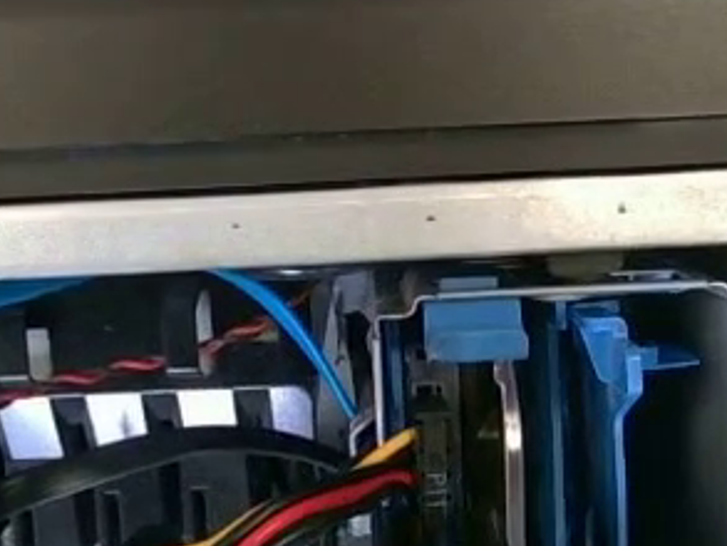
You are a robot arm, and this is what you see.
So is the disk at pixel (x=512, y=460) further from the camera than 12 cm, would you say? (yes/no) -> Yes.
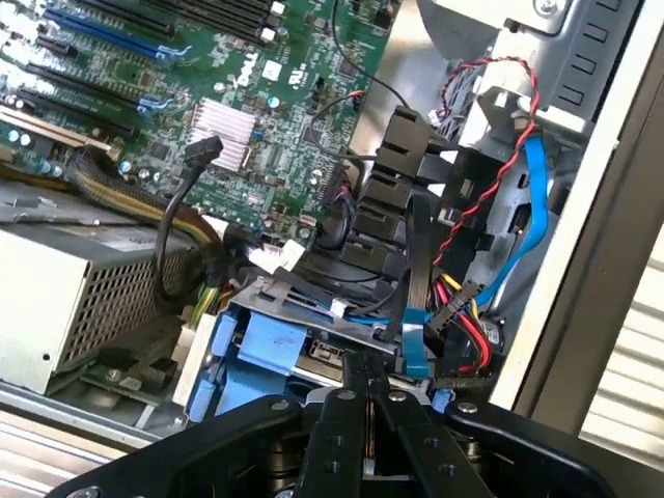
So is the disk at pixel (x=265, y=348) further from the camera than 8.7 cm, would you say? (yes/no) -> Yes.
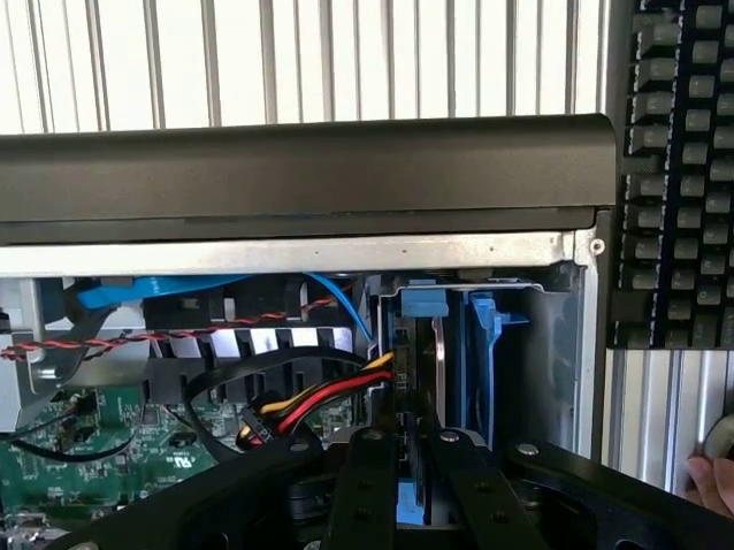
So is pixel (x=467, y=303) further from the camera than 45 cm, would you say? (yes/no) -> No.
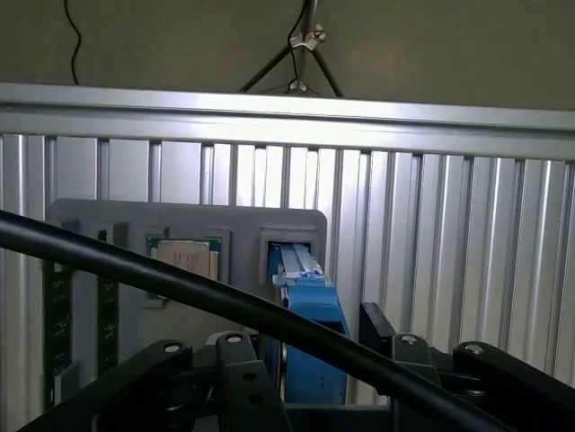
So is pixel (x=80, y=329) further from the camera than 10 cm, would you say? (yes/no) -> Yes.
